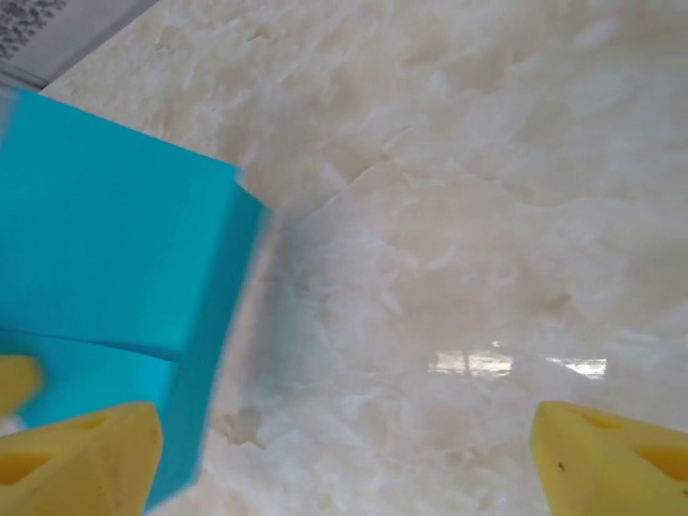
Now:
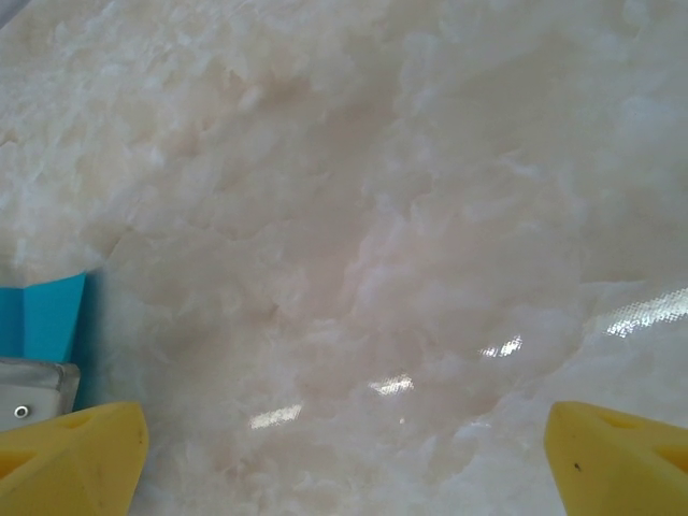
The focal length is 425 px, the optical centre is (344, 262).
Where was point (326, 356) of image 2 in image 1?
[629, 377]
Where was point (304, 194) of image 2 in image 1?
[651, 171]
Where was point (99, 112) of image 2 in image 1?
[374, 19]
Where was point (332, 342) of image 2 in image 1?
[644, 364]
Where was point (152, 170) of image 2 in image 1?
[429, 97]
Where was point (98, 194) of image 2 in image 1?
[353, 110]
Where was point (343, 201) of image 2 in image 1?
out of view
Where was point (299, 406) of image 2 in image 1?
hidden
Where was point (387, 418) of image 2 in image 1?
out of view
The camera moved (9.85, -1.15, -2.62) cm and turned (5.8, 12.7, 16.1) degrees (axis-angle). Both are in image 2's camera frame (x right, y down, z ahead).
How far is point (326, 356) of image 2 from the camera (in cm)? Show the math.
Match in image 1: (629, 377)
Lens distortion: small
Corrected for the turn = (629, 377) rotated by (-5.8, -12.7, -16.1) degrees = (537, 343)
Shift in x = 537 - 326 = 211 px
Pixels from centre = 537 - 344 = 193 px
Depth = (focal length × move right - pixels from centre × move ahead) / shift = (425 × 9.85 - 193 × (-2.62)) / 211 = (4186.25 - (-505.66)) / 211 = 4691.91 / 211 = 22.2 cm
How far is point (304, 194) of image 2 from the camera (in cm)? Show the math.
Match in image 1: (651, 171)
Lens distortion: small
Corrected for the turn = (651, 171) rotated by (-5.8, -12.7, -16.1) degrees = (496, 164)
Shift in x = 496 - 304 = 192 px
Pixels from centre = 496 - 344 = 152 px
Depth = (focal length × move right - pixels from centre × move ahead) / shift = (425 × 9.85 - 152 × (-2.62)) / 192 = (4186.25 - (-398.24)) / 192 = 4584.49 / 192 = 23.9 cm
